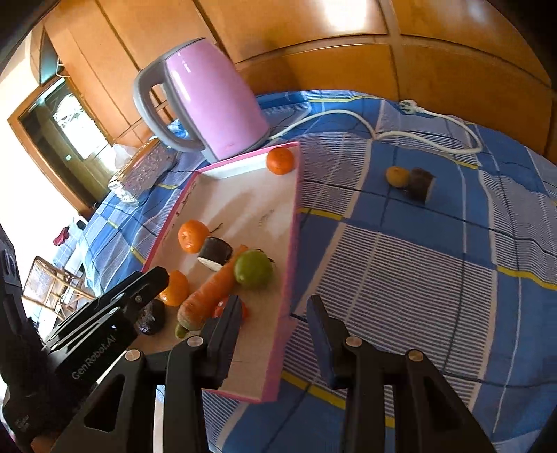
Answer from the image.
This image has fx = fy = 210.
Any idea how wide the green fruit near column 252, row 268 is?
33 millimetres or so.
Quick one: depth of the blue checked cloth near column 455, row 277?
It's about 136 millimetres away.
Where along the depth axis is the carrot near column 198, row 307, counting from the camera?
Estimated at 170 millimetres.
